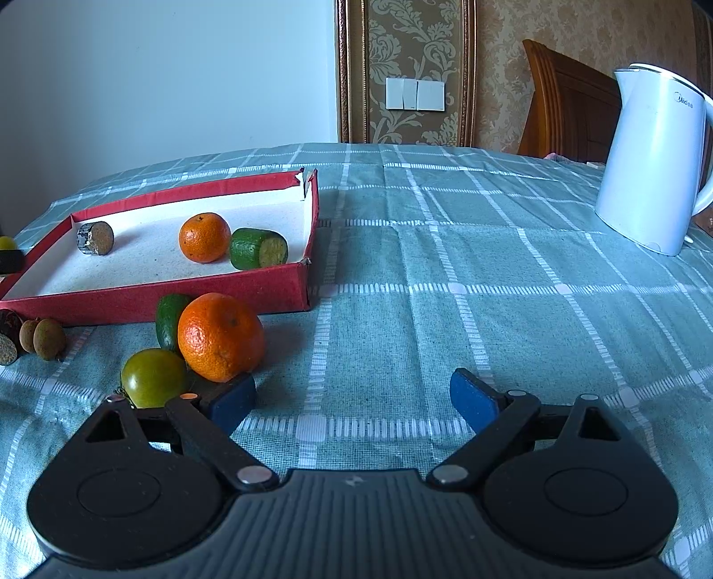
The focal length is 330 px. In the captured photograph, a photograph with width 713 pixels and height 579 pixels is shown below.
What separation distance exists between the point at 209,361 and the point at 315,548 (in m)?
0.113

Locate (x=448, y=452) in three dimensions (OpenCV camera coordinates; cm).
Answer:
(4.0, 6.5, 12.5)

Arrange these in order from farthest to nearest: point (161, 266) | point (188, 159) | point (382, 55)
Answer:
1. point (382, 55)
2. point (188, 159)
3. point (161, 266)

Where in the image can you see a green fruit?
(170, 314)

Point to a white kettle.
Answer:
[653, 165]

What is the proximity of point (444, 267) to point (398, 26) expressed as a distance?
2.527 feet

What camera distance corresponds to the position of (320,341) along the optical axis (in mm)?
182

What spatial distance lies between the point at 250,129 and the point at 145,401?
83.8 centimetres

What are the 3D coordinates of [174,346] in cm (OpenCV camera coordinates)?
(-9.3, 2.5, 15.3)

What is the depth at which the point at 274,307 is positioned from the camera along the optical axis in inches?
7.69

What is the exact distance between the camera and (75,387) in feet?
0.468

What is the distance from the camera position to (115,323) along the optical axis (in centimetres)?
18.8

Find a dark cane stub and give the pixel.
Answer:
(8, 334)

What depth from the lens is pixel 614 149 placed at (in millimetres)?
293

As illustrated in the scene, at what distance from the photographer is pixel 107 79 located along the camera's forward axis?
1.842 ft

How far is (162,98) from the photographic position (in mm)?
652

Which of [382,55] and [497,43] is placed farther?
[497,43]

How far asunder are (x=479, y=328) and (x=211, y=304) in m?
0.147

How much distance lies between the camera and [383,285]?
222 millimetres

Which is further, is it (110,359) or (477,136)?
(477,136)
